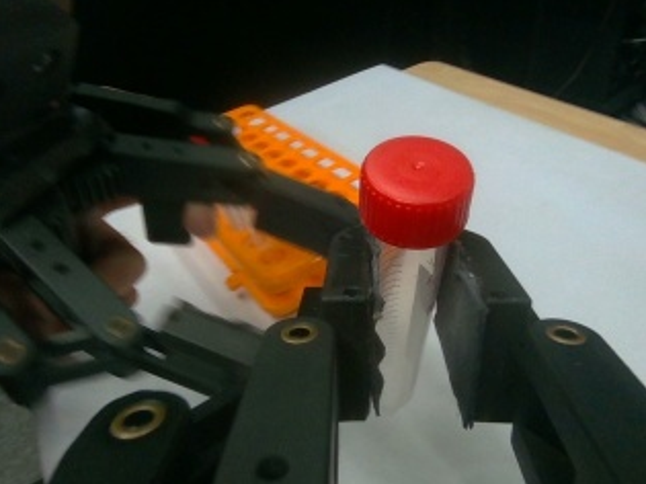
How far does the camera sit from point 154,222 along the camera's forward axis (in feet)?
0.612

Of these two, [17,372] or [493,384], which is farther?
[17,372]

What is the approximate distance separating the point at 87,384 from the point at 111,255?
156mm

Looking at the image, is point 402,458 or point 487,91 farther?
point 487,91

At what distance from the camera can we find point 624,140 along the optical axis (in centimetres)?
44.3

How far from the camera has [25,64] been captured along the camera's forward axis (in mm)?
139

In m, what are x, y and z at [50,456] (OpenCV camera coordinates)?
(-0.152, 0.120, 0.262)

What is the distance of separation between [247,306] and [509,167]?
26.9cm

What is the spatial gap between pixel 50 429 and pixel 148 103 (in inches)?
8.47

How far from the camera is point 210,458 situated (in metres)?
0.062

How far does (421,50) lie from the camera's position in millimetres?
1525

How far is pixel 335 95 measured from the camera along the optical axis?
22.82 inches

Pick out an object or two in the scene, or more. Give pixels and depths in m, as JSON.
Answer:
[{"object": "red cap", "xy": [417, 191], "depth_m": 0.069}]

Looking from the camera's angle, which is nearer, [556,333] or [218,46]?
[556,333]

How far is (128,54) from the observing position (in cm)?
92.8

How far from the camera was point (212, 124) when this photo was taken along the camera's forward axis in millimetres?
173

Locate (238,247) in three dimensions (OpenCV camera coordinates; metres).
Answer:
(-0.054, 0.003, 0.300)

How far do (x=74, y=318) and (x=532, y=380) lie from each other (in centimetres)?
10.9
